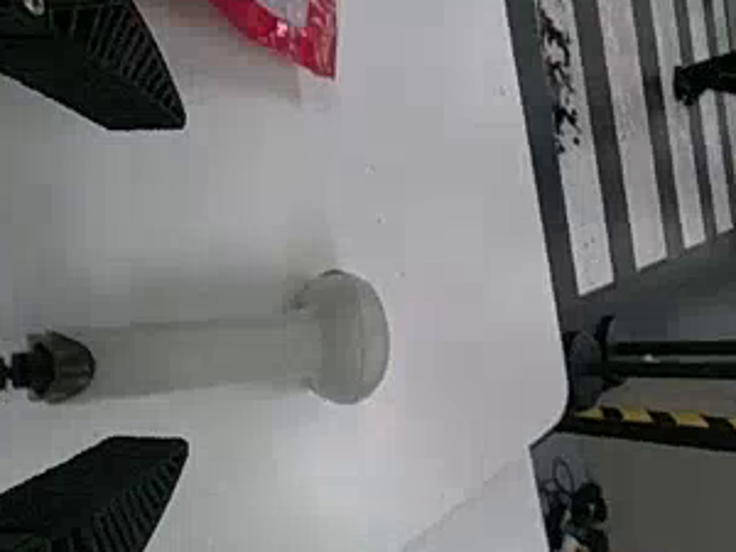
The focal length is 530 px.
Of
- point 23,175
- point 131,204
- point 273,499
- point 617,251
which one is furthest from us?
point 617,251

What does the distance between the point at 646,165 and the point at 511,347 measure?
3.037 meters

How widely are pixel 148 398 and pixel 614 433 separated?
132.1cm

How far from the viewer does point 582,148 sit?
2.422m

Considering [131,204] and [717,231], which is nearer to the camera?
[131,204]

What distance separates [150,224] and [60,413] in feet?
0.302

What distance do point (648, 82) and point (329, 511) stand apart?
3582 mm

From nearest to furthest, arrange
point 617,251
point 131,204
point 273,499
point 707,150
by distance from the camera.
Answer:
1. point 131,204
2. point 273,499
3. point 617,251
4. point 707,150

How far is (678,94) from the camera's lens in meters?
3.603

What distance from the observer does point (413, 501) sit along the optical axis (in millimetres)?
364

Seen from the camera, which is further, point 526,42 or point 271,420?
point 526,42

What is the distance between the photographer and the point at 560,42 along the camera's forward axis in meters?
2.342

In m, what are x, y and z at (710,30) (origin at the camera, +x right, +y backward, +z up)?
(2.919, -4.436, 2.098)

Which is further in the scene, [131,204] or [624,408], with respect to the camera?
[624,408]

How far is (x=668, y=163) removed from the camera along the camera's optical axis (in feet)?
10.927

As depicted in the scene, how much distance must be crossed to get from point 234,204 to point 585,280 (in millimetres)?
2285

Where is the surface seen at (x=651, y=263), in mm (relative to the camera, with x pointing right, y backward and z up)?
(1594, -2942, 70)

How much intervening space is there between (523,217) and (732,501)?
1.946m

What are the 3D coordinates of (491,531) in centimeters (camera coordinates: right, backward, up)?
(11.6, -49.2, -23.9)

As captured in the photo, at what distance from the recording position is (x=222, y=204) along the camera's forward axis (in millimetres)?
284

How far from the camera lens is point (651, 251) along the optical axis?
2.957m

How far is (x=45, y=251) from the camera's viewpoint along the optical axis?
0.226 meters

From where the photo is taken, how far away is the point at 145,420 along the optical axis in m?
0.248
